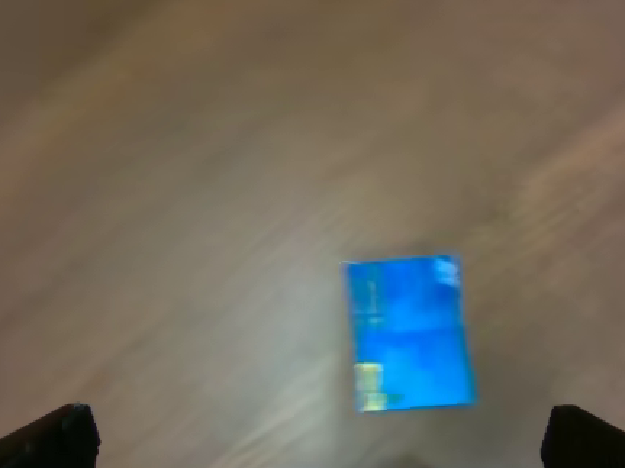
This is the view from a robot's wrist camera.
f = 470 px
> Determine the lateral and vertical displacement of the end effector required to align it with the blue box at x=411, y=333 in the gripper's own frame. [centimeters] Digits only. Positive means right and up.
[7.2, -12.7]
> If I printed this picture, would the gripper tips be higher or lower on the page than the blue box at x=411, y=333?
lower
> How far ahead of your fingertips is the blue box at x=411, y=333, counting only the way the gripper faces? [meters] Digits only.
0.227
